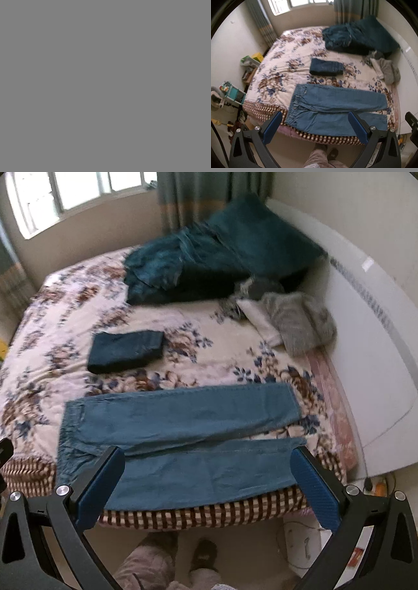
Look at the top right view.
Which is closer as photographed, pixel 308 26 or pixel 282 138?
pixel 282 138

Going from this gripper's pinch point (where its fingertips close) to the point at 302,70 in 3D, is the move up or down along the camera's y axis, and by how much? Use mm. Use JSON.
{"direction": "up", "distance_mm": 197}

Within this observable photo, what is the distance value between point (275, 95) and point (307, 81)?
32.5 cm

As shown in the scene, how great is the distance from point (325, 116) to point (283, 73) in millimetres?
567

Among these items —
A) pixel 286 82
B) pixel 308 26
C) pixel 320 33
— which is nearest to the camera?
pixel 286 82

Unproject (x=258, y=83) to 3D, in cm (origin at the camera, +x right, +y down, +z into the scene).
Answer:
(-66.4, -5.0, 77.2)

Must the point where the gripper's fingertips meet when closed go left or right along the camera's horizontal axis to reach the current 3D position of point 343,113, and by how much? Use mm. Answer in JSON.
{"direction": "right", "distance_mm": 210}

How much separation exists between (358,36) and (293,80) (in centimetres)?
88.1

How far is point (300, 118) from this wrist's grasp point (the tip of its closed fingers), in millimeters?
457

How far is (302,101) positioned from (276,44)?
1.158 meters

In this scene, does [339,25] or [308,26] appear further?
[308,26]

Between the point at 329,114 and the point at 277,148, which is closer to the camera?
the point at 329,114

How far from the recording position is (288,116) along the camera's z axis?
545 mm

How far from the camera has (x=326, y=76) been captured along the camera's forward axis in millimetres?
682

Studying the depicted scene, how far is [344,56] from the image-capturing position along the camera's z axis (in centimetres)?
77.2

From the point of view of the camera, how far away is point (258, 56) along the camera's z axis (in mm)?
1367

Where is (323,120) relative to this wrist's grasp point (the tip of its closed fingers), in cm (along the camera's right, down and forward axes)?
(6.2, 19.4, 38.7)

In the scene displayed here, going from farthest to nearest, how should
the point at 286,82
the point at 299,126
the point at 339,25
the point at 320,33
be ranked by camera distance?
1. the point at 320,33
2. the point at 339,25
3. the point at 286,82
4. the point at 299,126

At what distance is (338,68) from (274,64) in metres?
0.745

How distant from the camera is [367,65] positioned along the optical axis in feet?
2.268

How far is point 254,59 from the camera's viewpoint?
1.246 metres

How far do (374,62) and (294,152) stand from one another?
1.479 meters

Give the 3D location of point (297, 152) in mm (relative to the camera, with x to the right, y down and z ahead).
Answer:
(-239, 887, 792)

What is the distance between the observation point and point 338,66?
668 millimetres

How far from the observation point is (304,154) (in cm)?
77.6

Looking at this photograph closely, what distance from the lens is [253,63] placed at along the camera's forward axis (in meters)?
1.241

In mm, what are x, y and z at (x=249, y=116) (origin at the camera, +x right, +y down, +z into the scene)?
(-727, 321, 628)
